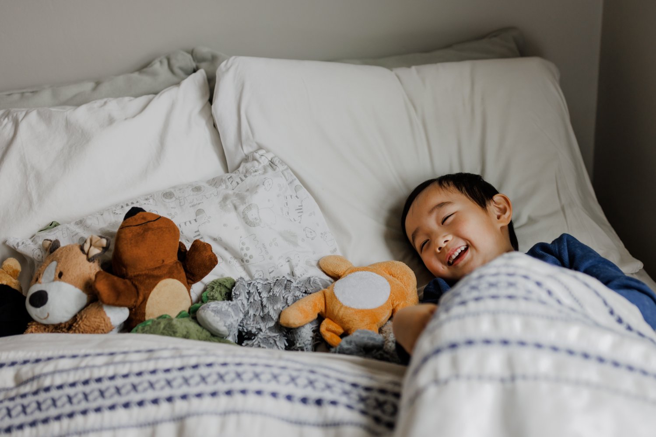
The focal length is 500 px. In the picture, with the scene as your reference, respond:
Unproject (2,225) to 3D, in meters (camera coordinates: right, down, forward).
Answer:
(-0.70, 0.02, 1.07)

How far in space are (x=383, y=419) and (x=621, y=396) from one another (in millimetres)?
249

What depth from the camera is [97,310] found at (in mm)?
854

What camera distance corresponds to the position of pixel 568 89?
1632 millimetres

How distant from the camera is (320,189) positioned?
120 cm

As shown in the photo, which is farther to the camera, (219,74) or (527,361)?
(219,74)

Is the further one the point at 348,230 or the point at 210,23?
the point at 210,23

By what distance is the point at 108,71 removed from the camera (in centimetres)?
144

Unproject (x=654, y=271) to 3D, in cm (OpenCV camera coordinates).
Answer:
(92, 15, 141)

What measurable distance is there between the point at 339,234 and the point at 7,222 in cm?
72

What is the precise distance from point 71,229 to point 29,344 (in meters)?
0.33

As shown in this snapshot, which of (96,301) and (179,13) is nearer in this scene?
(96,301)

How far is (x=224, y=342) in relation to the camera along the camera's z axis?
0.86 meters

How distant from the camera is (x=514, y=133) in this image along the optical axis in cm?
129

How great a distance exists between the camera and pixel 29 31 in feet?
4.42

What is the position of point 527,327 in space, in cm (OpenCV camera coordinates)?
(22, 12, 54)

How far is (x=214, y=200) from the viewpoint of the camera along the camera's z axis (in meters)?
1.09

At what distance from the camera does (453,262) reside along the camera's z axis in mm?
1044

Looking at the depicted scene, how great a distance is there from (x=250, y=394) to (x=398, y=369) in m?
0.20

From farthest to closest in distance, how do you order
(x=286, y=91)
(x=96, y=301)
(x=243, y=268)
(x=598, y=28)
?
(x=598, y=28)
(x=286, y=91)
(x=243, y=268)
(x=96, y=301)

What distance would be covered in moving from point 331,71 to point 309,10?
291 mm

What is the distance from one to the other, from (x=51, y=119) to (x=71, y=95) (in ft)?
0.58

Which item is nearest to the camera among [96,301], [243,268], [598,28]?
[96,301]
